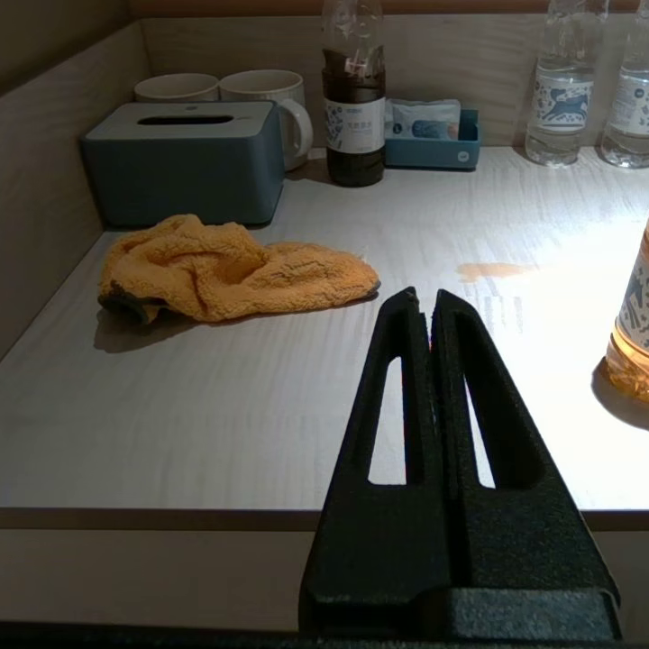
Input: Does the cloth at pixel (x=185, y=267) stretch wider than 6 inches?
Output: No
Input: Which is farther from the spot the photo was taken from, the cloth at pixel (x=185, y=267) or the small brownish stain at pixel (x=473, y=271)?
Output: The small brownish stain
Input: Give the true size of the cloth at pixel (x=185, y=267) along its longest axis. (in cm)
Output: 19.7 centimeters
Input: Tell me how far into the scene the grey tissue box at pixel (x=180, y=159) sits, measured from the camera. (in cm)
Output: 52.2 centimeters
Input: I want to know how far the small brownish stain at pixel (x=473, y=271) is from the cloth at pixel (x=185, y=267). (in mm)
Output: 236 millimeters
